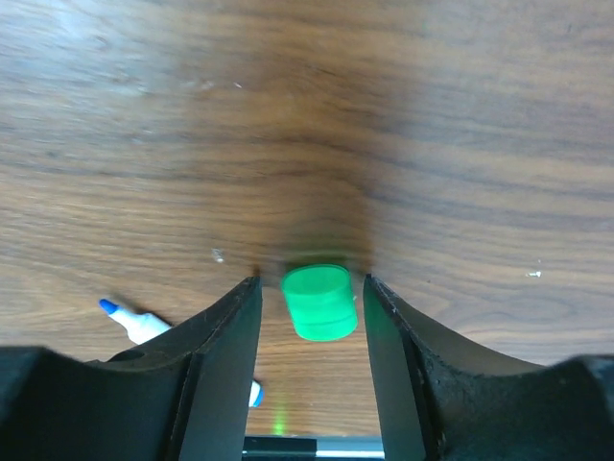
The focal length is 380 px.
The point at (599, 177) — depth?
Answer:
About 12.2 centimetres
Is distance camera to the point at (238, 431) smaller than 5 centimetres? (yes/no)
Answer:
No
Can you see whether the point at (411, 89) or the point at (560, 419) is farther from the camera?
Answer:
The point at (411, 89)
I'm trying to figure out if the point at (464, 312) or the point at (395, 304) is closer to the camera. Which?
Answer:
The point at (395, 304)
